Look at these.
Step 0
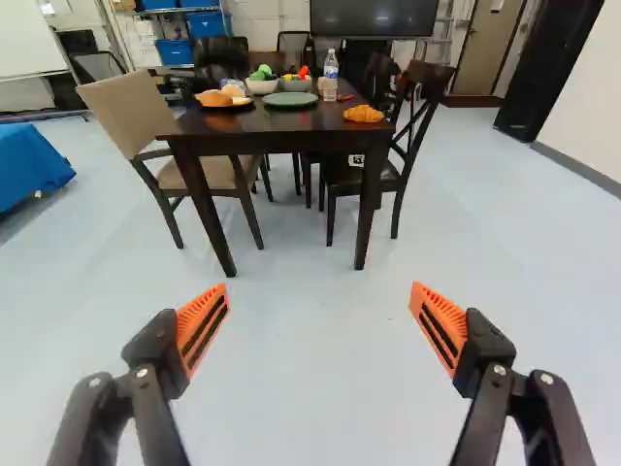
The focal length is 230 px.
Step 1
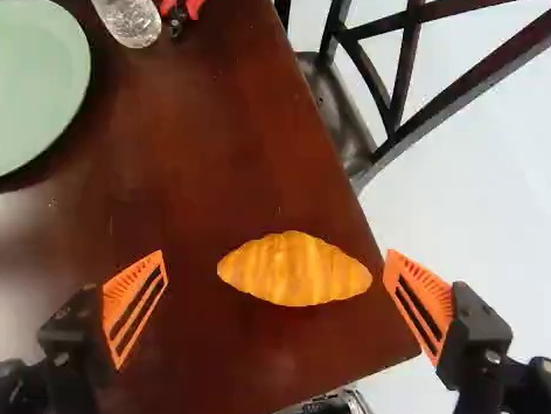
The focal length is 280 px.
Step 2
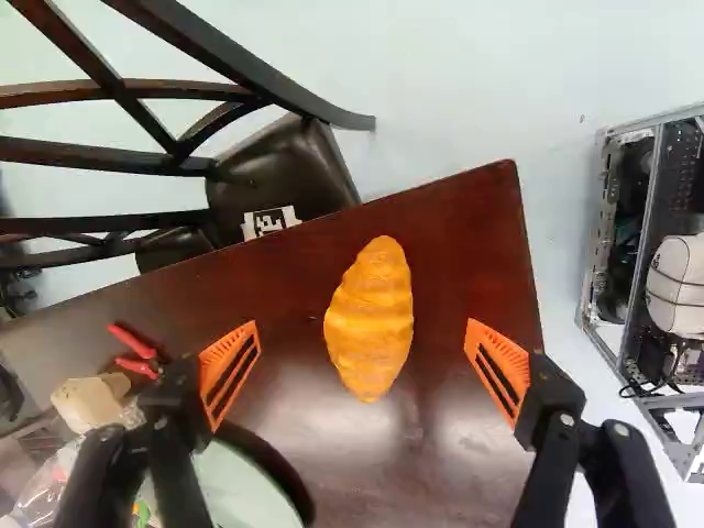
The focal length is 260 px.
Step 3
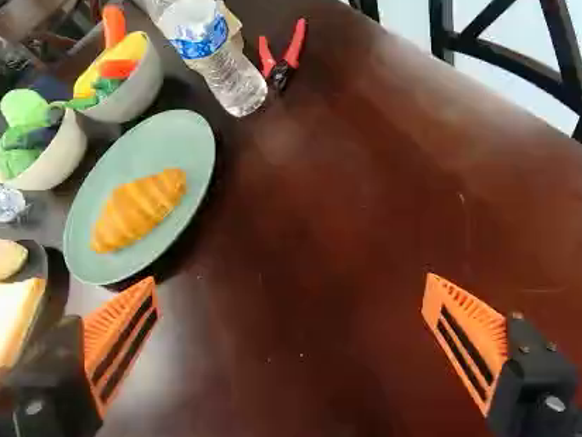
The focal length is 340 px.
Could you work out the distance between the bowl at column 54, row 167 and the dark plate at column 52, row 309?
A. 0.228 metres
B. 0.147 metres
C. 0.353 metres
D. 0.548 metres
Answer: A.
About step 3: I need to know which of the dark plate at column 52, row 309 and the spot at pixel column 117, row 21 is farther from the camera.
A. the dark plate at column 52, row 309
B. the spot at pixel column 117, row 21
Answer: B.
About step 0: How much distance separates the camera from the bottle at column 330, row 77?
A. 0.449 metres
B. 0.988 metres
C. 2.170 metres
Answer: B.
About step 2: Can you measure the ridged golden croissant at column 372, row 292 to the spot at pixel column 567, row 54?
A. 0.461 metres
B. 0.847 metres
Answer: B.
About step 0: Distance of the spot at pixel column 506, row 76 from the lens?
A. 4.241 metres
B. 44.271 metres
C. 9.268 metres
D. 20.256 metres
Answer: A.
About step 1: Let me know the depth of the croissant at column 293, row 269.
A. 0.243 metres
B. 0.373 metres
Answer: A.
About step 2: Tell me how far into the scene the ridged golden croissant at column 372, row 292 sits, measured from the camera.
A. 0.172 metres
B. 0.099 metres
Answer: A.
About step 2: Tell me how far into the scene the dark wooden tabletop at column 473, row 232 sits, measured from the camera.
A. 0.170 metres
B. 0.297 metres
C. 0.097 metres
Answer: A.
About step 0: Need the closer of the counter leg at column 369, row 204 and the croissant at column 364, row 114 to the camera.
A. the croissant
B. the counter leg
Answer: A.
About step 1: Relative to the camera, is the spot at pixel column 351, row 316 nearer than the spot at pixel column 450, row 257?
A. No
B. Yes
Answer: B.
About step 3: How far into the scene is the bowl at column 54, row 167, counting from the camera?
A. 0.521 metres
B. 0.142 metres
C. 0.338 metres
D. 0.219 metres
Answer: A.
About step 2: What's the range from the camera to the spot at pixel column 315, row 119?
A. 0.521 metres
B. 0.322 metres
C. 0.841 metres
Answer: A.
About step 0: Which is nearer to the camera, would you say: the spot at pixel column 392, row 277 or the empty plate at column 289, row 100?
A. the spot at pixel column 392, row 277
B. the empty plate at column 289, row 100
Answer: B.
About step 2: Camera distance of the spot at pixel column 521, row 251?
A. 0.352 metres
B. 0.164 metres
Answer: B.
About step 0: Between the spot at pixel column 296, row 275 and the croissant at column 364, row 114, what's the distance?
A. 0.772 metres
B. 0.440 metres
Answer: A.
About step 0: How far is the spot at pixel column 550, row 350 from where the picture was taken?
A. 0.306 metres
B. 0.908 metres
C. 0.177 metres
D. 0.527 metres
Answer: B.
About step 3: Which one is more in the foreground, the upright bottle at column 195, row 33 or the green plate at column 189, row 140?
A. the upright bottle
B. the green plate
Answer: A.
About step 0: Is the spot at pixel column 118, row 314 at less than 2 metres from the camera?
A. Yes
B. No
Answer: A.
